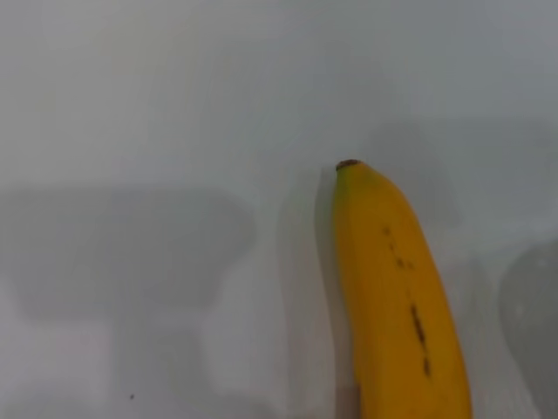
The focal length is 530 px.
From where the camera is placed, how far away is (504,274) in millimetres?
229

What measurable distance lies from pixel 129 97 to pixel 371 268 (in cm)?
12.4

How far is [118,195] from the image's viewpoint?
21.3 cm

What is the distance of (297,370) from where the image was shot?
205 millimetres

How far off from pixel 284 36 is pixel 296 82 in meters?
0.024

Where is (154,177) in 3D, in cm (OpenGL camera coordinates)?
(-4.8, 1.4, -21.8)

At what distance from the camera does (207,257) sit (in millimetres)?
212

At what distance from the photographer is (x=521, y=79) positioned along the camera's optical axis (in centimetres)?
26.0

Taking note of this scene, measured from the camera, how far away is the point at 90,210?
210 millimetres

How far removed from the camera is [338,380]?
0.206 metres

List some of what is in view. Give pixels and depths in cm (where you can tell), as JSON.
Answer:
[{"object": "banana", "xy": [396, 298]}, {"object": "table", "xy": [131, 131], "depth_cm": 22.2}]

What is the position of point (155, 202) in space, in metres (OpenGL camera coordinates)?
(-0.047, 0.004, -0.215)

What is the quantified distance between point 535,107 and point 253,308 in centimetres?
16.6

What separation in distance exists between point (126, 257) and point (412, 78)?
15.3cm

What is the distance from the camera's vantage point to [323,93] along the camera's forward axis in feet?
0.791
